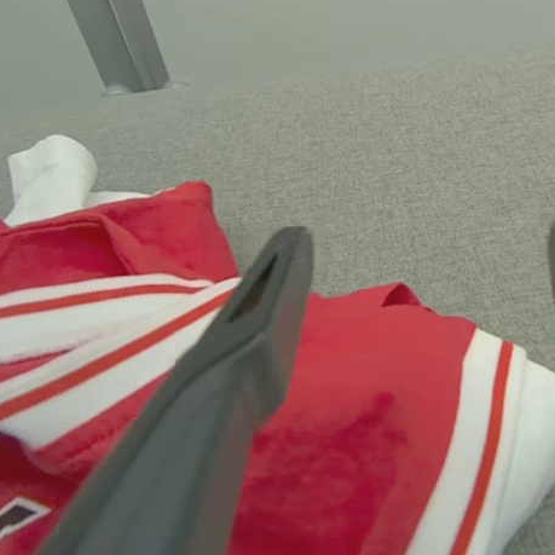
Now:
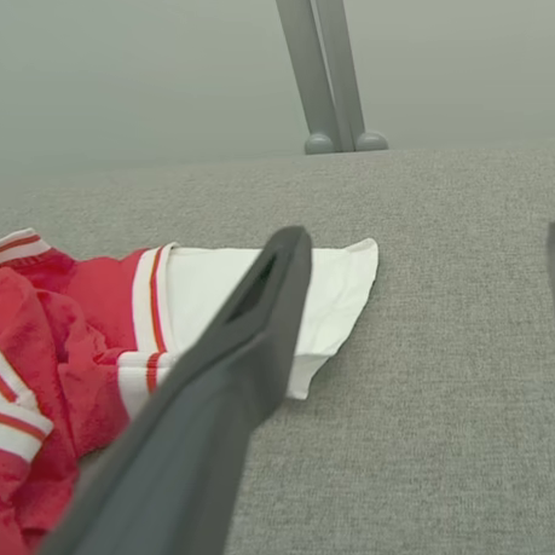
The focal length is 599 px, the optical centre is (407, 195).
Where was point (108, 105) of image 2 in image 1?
out of view
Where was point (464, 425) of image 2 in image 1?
hidden
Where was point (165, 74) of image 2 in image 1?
out of view
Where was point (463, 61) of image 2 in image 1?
out of view
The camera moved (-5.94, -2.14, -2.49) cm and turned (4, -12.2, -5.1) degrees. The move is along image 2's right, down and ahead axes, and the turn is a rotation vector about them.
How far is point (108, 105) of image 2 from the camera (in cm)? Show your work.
In image 1: out of view, so can't triangulate
Estimated depth ≈ 77.3 cm
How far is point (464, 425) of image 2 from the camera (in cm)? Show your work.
In image 1: hidden, so can't triangulate
Estimated depth ≈ 23.5 cm
